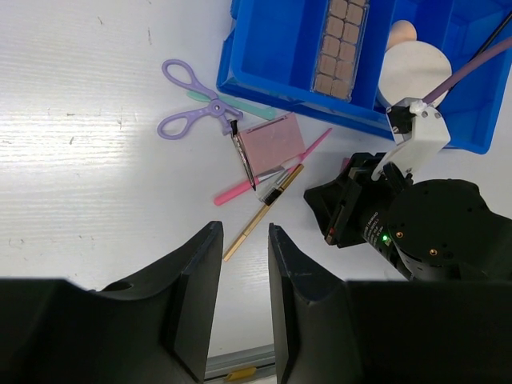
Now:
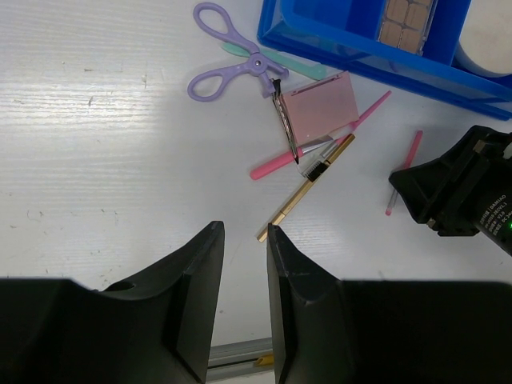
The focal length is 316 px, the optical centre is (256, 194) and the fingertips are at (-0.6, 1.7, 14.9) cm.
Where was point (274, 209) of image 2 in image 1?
[236, 231]
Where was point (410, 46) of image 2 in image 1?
[341, 93]
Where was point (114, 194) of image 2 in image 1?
[91, 222]
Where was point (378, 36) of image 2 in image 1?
[314, 86]
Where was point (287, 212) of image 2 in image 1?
[247, 233]
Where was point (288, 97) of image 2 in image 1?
[244, 134]
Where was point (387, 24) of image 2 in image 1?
[320, 76]
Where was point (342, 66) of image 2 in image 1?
[289, 108]
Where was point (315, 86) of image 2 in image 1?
[267, 125]
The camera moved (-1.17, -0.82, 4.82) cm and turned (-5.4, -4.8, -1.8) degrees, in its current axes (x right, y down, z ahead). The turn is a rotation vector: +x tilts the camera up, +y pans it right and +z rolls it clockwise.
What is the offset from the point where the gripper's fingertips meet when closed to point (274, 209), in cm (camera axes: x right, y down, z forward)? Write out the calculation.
In image 1: (236, 231)
Lens distortion: small
With the camera's turn undone = (236, 231) rotated by (5.4, 4.8, 1.8) degrees = (262, 201)
Disparity in x = 262 − 274 = -12 px
Pixels from centre = 262 − 256 = 6 px
Depth = (focal length × move right − pixels from centre × move ahead) / disparity = (316 × (-1.17) − 6 × 4.82) / (-12) = (-369.72 − 28.92) / (-12) = -398.64 / (-12) = 33.2 cm
Right of the camera = (x − centre x) × depth / focal length = (274 − 256) × 33.2 / 316 = 1.9 cm
Down from the camera = (y − centre y) × depth / focal length = (209 − 194) × 33.2 / 316 = 1.6 cm
From the fingertips = (right, down, depth) − fingertips = (1.9, 1.6, 33.2) − (-0.6, 1.7, 14.9) = (2.5, -0.1, 18.3) cm
Between the fingers? no
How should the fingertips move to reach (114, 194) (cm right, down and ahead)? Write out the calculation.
In image 1: (91, 222)
Lens distortion: small, but the shift is too small to rely on once the turn is undone
Estimated depth ≈ 29.3 cm
Right of the camera = (x − centre x) × depth / focal length = (114 − 256) × 29.3 / 316 = -13.2 cm
Down from the camera = (y − centre y) × depth / focal length = (194 − 194) × 29.3 / 316 = 0.0 cm
From the fingertips = (right, down, depth) − fingertips = (-13.2, 0.0, 29.3) − (-0.6, 1.7, 14.9) = (-12.6, -1.7, 14.4) cm
Between the fingers? no
